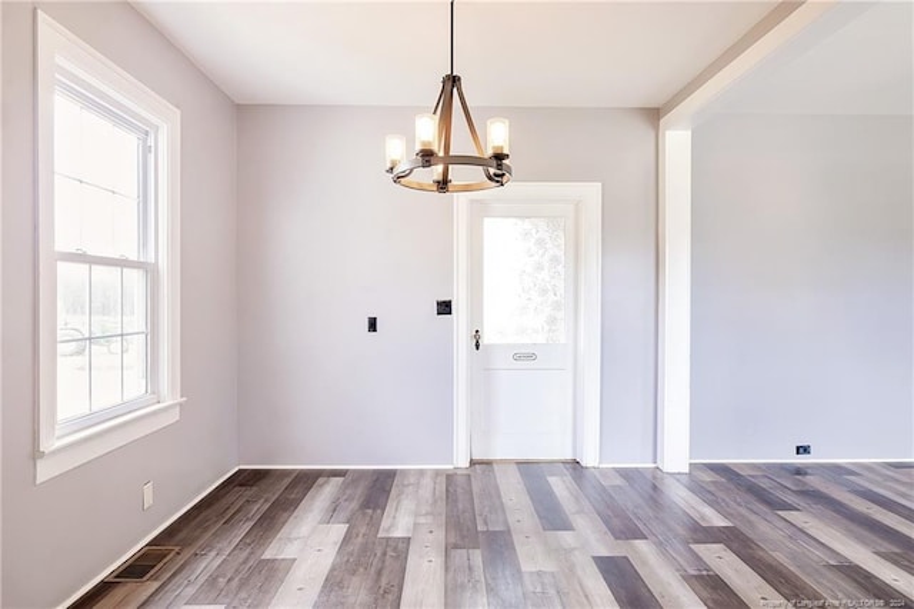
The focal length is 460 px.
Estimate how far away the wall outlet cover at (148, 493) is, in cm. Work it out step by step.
Edge pixels: (148, 481), (147, 509)
Actual span: about 14.7 cm
Apparent span = sqrt((148 - 147)^2 + (509 - 481)^2) = 28 px
Depth = focal length * actual span / apparent span = 460 * 14.7 / 28 = 241.5 cm
